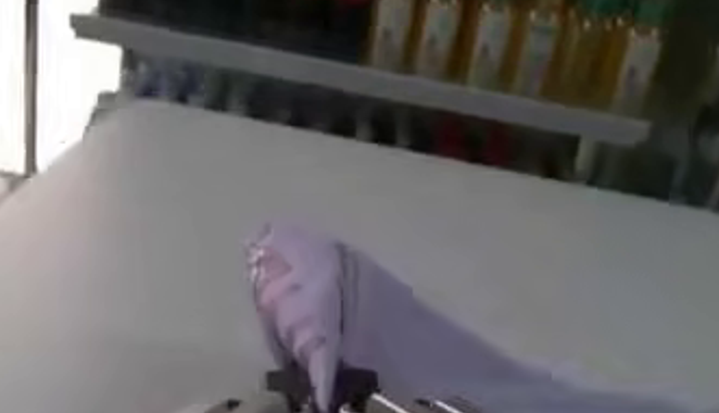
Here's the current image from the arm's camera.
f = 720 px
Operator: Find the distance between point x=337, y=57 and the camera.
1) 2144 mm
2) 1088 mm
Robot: 2) 1088 mm
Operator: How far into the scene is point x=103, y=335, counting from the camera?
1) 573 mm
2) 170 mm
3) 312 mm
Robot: 3) 312 mm
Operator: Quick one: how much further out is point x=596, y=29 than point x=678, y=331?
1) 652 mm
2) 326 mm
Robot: 1) 652 mm
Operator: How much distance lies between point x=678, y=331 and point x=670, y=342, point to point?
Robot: 18 mm.
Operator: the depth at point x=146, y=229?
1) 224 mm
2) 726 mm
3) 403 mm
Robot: 3) 403 mm
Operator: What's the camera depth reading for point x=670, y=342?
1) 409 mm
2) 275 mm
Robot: 1) 409 mm
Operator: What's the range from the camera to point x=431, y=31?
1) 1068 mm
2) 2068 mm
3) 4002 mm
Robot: 1) 1068 mm
